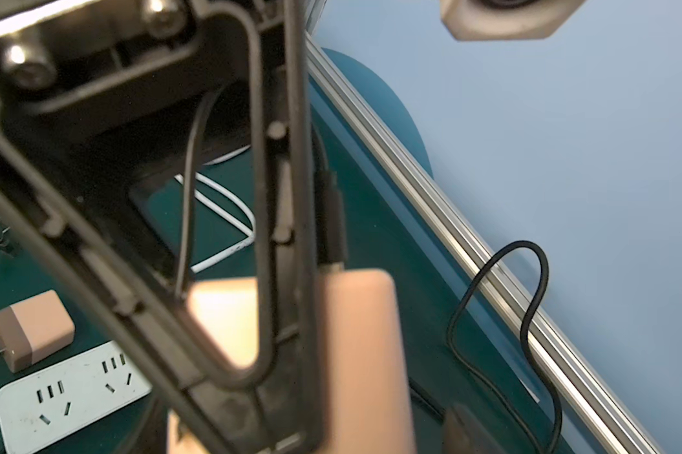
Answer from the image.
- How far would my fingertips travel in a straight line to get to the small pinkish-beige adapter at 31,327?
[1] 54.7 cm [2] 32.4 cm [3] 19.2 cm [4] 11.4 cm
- [2]
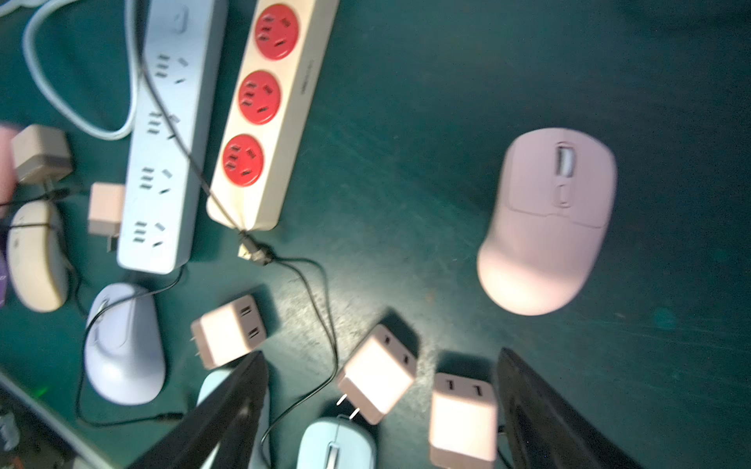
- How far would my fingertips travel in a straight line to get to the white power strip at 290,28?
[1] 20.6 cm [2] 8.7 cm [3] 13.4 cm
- [1]
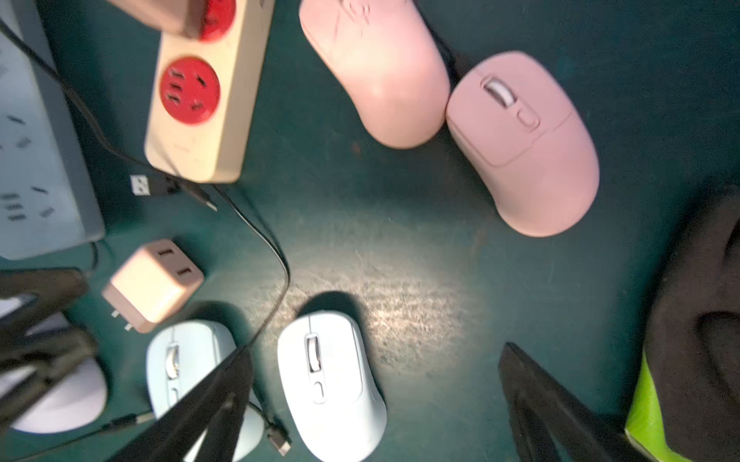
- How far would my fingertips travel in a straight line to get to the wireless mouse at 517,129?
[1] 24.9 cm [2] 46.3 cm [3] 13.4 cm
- [3]
